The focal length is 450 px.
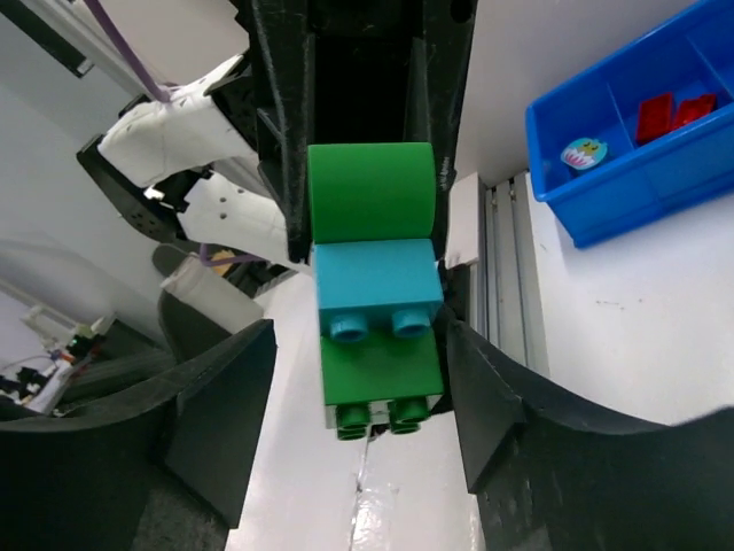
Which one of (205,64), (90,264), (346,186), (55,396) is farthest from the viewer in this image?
(90,264)

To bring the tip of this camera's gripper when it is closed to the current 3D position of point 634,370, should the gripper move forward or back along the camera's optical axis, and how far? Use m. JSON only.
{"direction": "forward", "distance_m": 0.207}

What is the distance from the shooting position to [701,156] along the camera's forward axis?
37.3 cm

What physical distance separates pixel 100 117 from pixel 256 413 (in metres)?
2.762

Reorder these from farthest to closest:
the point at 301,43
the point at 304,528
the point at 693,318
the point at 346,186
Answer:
the point at 304,528, the point at 693,318, the point at 301,43, the point at 346,186

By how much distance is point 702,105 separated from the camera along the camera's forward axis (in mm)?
448

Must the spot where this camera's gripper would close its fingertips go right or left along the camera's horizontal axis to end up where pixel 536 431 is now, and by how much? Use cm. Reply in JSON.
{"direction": "right", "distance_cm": 3.0}

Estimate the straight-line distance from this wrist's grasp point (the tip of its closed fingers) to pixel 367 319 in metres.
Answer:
0.035

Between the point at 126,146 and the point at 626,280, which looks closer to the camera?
the point at 126,146

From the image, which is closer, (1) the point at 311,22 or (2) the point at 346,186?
(2) the point at 346,186

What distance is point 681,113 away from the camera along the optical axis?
460mm

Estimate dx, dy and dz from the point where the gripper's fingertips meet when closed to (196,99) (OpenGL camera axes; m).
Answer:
(-0.122, 0.142, -0.168)

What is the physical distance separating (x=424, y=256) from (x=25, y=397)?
3014mm

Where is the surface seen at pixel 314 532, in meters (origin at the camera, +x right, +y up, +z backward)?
(-0.066, -0.276, -0.475)

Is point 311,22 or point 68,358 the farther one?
point 68,358

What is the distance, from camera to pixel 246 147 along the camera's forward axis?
1.076 ft

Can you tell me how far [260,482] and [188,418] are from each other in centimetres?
57.4

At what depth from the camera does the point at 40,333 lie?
233.6 centimetres

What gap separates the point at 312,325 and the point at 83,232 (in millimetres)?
2229

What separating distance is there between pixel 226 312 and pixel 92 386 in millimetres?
2104

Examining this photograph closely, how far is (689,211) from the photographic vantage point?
0.409 meters

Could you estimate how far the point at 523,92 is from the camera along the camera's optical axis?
0.602 metres

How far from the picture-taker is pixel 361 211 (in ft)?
0.371

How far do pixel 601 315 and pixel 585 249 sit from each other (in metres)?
0.087

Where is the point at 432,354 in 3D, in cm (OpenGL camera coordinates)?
(1.5, -2.2, -12.0)

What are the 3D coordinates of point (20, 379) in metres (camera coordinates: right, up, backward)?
(-1.904, -0.570, -2.372)

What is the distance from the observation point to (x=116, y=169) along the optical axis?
0.410 m
